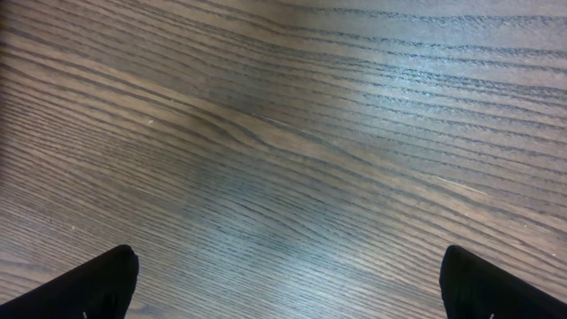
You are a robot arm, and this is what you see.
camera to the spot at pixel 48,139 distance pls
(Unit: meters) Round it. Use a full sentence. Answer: The z-distance from the camera to the spot at pixel 48,139 is 0.19 m.
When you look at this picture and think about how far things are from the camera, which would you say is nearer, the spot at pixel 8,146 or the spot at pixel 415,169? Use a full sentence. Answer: Comparing the spot at pixel 8,146 with the spot at pixel 415,169, the nearer to the camera is the spot at pixel 415,169.
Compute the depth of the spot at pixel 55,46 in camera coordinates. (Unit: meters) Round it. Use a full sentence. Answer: The distance from the camera to the spot at pixel 55,46 is 0.17 m.
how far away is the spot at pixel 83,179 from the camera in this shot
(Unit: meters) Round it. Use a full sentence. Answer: In this image, the depth of the spot at pixel 83,179 is roughly 0.19 m.
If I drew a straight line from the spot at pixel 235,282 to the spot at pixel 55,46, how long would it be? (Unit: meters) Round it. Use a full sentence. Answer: The distance of the spot at pixel 235,282 from the spot at pixel 55,46 is about 0.19 m.
